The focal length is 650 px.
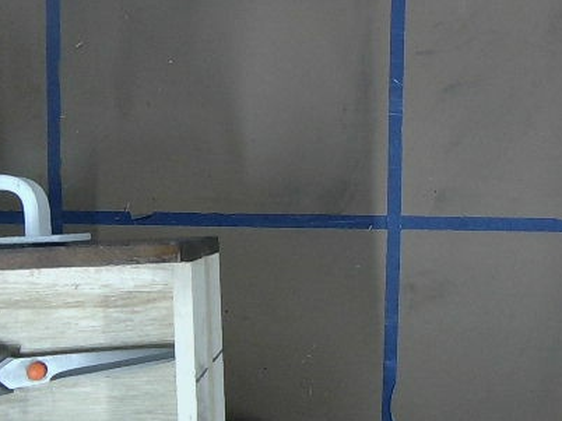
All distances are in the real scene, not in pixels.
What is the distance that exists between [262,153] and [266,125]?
0.020m

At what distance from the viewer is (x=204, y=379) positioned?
32.6 cm

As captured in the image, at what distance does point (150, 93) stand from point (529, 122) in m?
0.267

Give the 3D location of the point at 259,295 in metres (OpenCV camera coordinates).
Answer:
(-0.015, 0.062, 0.473)

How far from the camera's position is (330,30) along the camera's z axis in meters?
0.451

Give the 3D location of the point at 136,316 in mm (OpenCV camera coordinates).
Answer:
(-78, 58, 362)

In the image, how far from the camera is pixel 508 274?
0.452m

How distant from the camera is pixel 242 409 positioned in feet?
1.578

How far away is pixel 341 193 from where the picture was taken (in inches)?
18.11

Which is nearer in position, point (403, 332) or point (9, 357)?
point (9, 357)

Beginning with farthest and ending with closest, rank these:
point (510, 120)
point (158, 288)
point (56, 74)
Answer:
point (56, 74) → point (510, 120) → point (158, 288)

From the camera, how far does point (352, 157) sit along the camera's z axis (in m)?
0.457

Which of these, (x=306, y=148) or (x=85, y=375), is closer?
(x=85, y=375)

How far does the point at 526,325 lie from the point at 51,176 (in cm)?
35.7

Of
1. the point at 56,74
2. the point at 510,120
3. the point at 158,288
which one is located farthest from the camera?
the point at 56,74

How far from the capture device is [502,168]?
44.6cm

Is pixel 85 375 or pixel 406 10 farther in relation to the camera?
pixel 406 10

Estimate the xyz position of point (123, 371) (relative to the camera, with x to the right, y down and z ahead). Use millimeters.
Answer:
(-85, 87, 362)

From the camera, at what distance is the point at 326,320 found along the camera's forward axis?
1.539 ft

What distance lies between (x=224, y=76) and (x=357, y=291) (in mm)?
179

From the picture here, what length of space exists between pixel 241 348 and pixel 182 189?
123 millimetres

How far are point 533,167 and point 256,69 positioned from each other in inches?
8.13

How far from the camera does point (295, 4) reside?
1.483 feet
